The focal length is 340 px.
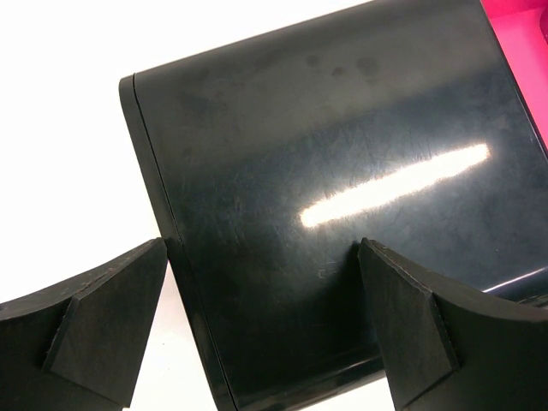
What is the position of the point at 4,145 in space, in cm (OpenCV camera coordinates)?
(-27.3, -6.1, 33.2)

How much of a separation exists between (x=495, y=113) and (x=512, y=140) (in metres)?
0.015

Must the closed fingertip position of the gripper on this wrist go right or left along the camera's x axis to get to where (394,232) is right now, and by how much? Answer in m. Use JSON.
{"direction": "right", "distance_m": 0.059}

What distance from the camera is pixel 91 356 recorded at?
0.090 metres

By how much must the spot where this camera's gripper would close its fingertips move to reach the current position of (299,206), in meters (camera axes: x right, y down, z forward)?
(0.016, -0.018, 0.000)

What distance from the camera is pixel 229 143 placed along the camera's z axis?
0.498 ft

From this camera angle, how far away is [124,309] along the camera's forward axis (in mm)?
110

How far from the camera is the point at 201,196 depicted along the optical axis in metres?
0.148

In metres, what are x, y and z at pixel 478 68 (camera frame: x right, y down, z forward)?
(0.098, -0.067, 0.162)

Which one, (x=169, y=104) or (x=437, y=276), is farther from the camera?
(x=169, y=104)

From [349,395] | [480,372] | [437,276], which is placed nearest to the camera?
[480,372]

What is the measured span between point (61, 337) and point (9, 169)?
13.27 inches

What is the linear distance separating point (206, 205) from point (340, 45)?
0.099 metres

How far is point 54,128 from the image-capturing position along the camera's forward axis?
0.336 metres

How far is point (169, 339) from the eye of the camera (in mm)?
315

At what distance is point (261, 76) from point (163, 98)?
46mm

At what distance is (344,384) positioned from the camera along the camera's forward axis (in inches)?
5.82

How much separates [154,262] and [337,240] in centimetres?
7.8

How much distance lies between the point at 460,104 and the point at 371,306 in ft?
0.343

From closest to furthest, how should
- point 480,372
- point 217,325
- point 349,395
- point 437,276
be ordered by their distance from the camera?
point 480,372
point 437,276
point 217,325
point 349,395

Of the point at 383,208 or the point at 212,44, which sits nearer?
the point at 383,208

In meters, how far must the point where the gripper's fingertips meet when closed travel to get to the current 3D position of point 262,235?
0.006

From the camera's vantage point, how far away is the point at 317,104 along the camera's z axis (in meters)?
0.156

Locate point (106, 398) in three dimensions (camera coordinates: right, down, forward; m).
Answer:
(-0.050, 0.057, 0.098)

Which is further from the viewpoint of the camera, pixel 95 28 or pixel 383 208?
pixel 95 28

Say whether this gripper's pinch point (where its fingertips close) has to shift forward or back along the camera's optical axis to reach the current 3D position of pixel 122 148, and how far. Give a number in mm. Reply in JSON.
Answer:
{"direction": "forward", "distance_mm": 187}

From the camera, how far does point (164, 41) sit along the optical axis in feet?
1.148
